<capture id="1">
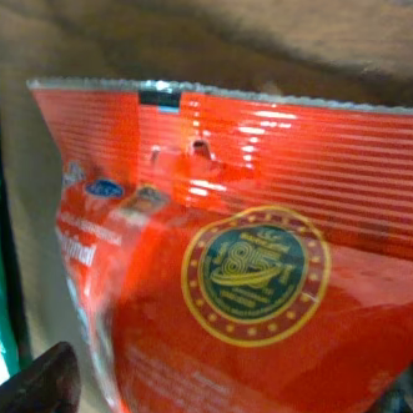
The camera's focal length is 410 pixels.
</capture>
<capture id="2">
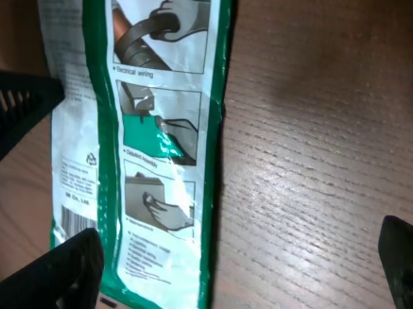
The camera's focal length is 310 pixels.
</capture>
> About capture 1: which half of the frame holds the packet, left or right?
right
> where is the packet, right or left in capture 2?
left
